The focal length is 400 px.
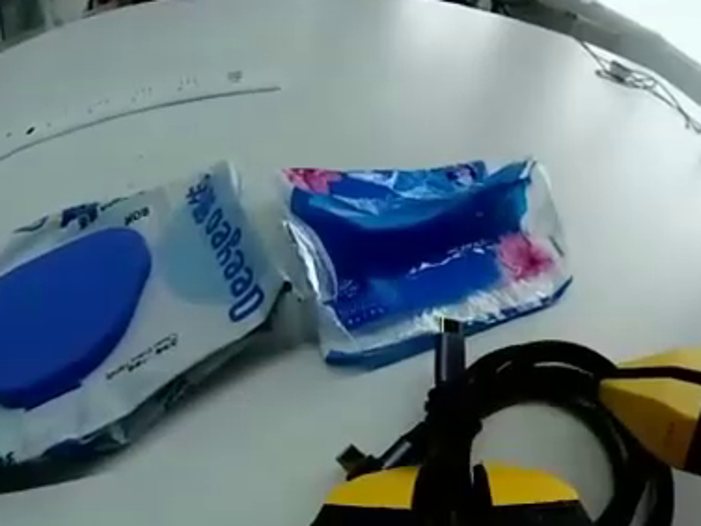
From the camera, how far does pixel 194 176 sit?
7.95 inches

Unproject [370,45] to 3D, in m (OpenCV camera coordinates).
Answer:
(0.010, -0.256, 0.416)

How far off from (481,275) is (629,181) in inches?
9.48

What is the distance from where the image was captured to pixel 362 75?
0.341 m

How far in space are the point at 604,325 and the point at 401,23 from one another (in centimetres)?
55.0

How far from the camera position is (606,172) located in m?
0.297

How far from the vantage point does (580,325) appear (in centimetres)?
17.1

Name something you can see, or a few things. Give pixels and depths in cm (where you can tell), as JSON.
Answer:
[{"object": "long strip", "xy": [120, 118]}, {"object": "blue oval lid", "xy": [66, 327]}, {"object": "coiled black cable", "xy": [550, 407]}, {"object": "white table", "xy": [362, 101], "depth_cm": 30.1}]

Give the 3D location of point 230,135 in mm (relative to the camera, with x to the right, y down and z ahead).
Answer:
(-83, -84, 245)

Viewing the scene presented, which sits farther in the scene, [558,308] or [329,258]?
[558,308]

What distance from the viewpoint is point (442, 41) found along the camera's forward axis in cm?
48.7

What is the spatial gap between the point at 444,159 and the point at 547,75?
0.380 metres

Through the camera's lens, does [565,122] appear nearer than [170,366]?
No

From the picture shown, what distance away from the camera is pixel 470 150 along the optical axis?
271mm

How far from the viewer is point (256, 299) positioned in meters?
0.136

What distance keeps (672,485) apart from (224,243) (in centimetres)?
21.2

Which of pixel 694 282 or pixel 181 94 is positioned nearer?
pixel 694 282

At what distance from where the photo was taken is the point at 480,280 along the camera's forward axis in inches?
7.00
